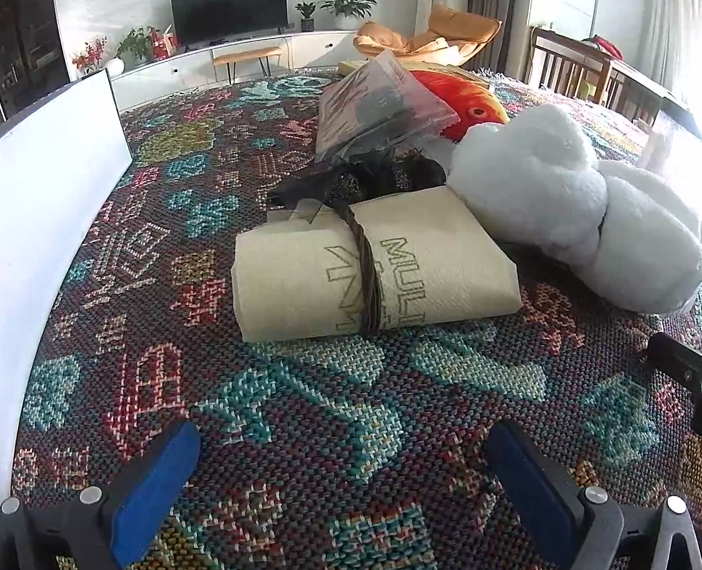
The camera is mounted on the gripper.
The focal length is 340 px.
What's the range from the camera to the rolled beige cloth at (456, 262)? The depth is 12.0 cm.
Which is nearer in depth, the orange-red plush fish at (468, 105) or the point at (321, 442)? The point at (321, 442) is nearer the lens.
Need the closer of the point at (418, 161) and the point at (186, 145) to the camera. Looks like the point at (418, 161).
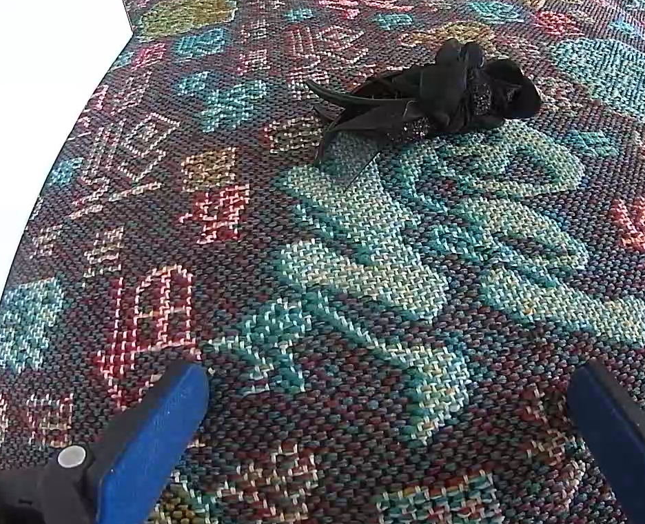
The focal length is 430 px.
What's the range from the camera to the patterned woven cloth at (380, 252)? The depth is 13.2 cm.
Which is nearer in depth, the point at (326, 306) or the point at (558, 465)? The point at (558, 465) is nearer the lens.
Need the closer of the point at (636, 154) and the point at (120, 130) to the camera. Looks like the point at (636, 154).
